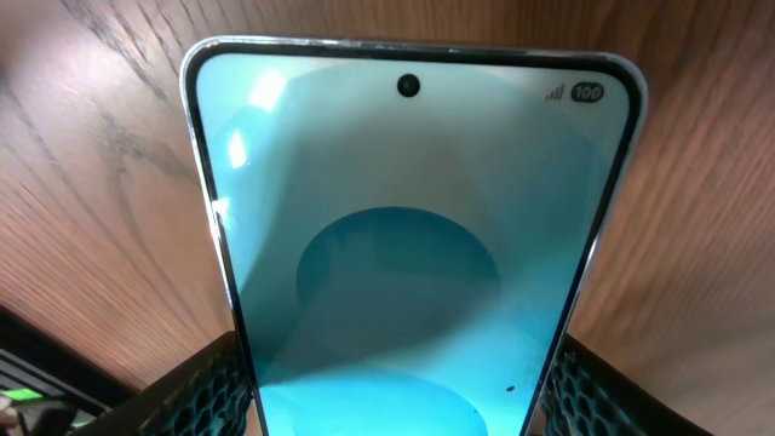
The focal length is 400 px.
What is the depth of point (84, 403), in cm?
34.0
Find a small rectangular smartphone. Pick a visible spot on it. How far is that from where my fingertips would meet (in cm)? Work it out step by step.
Where the fingertips would meet: pixel (386, 357), depth ≈ 9.5 cm
Small rectangular smartphone: pixel (409, 164), depth ≈ 6.7 cm
Forward = object depth − fingertip depth = 6.7 − 9.5 = -2.8 cm
Right of the fingertips ≈ 0.4 cm
Down from the fingertips ≈ -4.3 cm
Straight-line distance = √(forward² + right² + down²) = √((-2.8)² + 0.4² + (-4.3)²) = 5.1 cm
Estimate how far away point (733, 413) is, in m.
0.467
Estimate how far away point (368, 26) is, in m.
0.153
